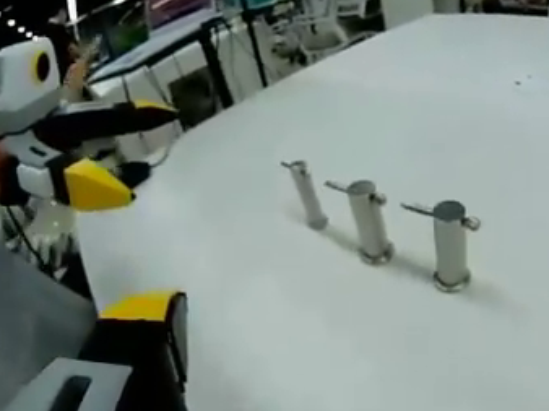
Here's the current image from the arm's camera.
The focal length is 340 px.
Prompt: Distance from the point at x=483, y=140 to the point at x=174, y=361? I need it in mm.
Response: 353 mm

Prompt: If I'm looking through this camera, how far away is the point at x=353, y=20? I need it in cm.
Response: 351.7 cm

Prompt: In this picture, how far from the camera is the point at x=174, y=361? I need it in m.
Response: 0.092 m

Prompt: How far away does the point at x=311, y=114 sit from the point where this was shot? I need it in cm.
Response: 51.1 cm

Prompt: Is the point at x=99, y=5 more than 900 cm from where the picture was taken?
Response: no

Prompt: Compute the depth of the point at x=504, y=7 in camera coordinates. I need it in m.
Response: 2.992 m

